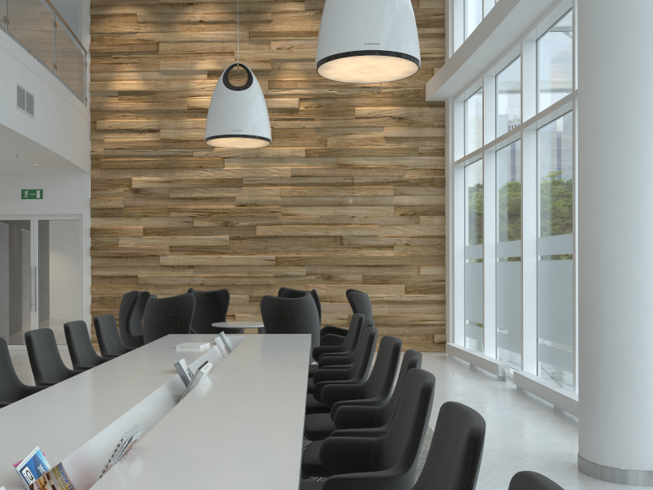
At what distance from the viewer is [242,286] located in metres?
12.2

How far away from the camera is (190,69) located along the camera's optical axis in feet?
40.3

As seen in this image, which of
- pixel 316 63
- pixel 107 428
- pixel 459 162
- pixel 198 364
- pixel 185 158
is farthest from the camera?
pixel 185 158

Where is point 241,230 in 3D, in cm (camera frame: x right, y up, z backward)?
(-146, 25, -1221)

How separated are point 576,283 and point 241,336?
3.40 m

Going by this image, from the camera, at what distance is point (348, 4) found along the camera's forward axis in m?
5.65

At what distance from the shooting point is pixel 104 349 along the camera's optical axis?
6.64 m

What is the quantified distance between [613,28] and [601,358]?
2.20 meters

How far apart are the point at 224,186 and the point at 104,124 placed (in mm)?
2354

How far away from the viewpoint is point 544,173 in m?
8.46

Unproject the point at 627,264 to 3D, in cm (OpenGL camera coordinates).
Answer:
(198, -13, -467)

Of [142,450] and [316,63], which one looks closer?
[142,450]

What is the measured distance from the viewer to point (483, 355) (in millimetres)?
9853

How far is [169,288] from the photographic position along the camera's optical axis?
40.0 ft

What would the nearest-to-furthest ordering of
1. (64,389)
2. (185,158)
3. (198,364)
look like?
(64,389)
(198,364)
(185,158)

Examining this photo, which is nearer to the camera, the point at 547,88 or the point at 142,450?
the point at 142,450

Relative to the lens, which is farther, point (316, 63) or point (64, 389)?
point (316, 63)

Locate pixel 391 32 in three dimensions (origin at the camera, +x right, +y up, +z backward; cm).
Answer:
(51, 166, -560)

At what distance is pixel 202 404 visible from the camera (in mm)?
3538

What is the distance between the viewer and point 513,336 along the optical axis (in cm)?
950

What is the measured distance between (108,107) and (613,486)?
10.4m

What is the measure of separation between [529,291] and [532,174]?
1.42m

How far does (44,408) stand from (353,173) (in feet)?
30.0
